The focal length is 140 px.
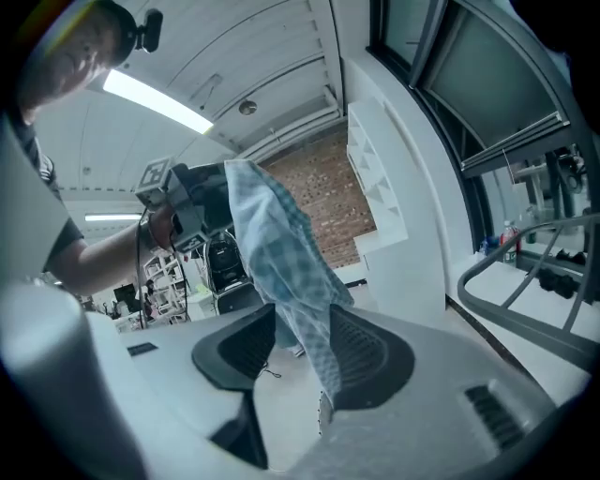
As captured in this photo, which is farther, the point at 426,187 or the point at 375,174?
the point at 375,174

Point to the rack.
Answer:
(525, 271)

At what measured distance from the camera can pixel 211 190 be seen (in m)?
0.201

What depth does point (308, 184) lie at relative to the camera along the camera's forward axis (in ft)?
7.061

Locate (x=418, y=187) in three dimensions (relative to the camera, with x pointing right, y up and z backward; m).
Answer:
(0.828, 0.338, -0.824)

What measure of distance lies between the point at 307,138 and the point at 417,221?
2.086 meters

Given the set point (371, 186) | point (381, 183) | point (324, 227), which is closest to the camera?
point (381, 183)

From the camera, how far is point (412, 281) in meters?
0.893

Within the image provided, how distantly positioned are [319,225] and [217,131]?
2121 mm

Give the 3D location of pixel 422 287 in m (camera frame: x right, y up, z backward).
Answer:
(0.929, -0.413, -0.875)

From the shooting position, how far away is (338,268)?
2.156 m

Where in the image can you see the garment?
(272, 244)

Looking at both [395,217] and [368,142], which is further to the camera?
[395,217]

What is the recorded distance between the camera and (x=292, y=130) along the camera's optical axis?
1.794m

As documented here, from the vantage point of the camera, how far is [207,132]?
143.6 centimetres

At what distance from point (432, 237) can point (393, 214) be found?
399mm

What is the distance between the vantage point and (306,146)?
209.8 centimetres

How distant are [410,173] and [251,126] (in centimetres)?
224.0

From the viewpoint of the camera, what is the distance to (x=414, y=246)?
0.871 meters
